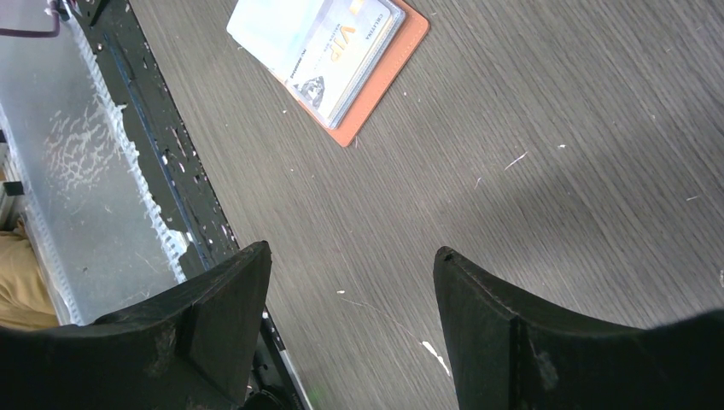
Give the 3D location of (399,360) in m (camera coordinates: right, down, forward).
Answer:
(0.032, 0.118, 0.287)

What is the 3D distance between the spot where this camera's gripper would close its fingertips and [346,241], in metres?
0.149

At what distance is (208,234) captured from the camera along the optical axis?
0.398 metres

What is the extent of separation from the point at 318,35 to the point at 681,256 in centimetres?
25.9

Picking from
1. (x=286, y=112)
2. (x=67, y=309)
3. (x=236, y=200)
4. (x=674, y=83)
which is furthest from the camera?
(x=67, y=309)

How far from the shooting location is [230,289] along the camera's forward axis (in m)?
0.106

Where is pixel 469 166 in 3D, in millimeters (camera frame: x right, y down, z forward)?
(71, -27, 235)

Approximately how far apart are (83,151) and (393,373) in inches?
21.08

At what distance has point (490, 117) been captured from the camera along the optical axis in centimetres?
22.3

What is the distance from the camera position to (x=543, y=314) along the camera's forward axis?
0.257 ft

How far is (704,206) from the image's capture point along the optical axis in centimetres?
17.5

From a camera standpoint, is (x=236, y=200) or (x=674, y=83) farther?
(x=236, y=200)

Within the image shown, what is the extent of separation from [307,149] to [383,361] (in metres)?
0.183

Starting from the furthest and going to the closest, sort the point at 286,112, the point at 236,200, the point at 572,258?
1. the point at 236,200
2. the point at 286,112
3. the point at 572,258

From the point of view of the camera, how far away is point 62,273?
2.127 feet

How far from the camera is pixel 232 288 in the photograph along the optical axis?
4.24 inches

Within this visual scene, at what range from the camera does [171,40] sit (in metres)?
0.385

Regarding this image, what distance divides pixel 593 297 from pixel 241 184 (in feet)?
0.979

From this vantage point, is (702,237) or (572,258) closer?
(702,237)

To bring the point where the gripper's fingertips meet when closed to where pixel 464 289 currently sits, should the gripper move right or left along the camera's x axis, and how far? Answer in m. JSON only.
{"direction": "right", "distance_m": 0.035}

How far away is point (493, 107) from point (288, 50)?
16.3 centimetres

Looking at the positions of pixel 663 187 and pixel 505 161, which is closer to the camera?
pixel 663 187

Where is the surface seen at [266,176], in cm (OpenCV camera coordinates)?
(-8.3, -3.0, 33.7)

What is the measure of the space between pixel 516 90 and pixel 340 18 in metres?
0.130

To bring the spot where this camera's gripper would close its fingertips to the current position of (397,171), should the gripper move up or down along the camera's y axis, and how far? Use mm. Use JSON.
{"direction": "up", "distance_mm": 45}

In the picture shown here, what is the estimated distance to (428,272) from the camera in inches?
10.30

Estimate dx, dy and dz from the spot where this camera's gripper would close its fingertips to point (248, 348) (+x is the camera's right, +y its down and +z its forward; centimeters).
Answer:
(-3.4, 2.9, -2.5)
